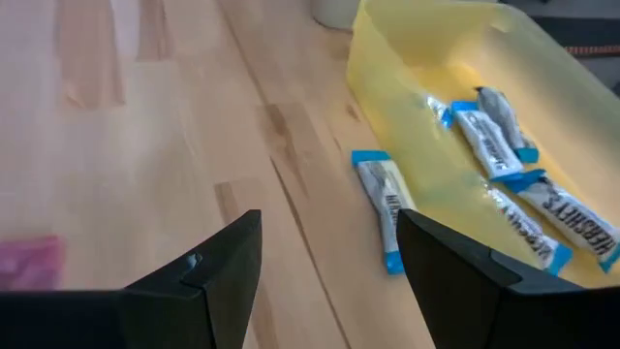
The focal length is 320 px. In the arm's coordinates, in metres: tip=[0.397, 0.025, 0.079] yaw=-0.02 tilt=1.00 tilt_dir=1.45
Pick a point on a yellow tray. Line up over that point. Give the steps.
Yellow tray: pixel (455, 58)
Spot straight below the gripper: (300, 295)
Offset right in the picture ≈ 0.165 m
Offset up in the picture ≈ 0.254 m
Picture right, in the arm's axes = (cos(yaw), sin(yaw)) = (cos(-0.02), sin(-0.02)) = (1.000, -0.020)
Picture up, in the arm's axes = (-sin(yaw), cos(yaw)) = (0.020, 1.000)
Move = offset right × picture right + offset up × picture up = 0.165 × (1.000, -0.020) + 0.254 × (0.020, 1.000) = (0.170, 0.251) m
Target = tip + move = (0.397, 0.025) + (0.170, 0.251) = (0.567, 0.276) m
Length of the move = √(0.170² + 0.251²) = 0.303 m
Lined up before the move (within 0.02 m)? 0.303 ≥ 0.02, so no
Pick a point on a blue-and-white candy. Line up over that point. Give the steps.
Blue-and-white candy: pixel (380, 207)
Spot straight below the gripper: (300, 295)
Offset right in the picture ≈ 0.051 m
Offset up in the picture ≈ 0.055 m
Picture right, in the arm's axes = (cos(yaw), sin(yaw)) = (cos(-0.02), sin(-0.02)) = (1.000, -0.020)
Picture up, in the arm's axes = (-sin(yaw), cos(yaw)) = (0.020, 1.000)
Move = offset right × picture right + offset up × picture up = 0.051 × (1.000, -0.020) + 0.055 × (0.020, 1.000) = (0.052, 0.054) m
Target = tip + move = (0.397, 0.025) + (0.052, 0.054) = (0.449, 0.079) m
Length of the move = √(0.052² + 0.054²) = 0.075 m
Lined up before the move (within 0.02 m)? 0.075 ≥ 0.02, so no
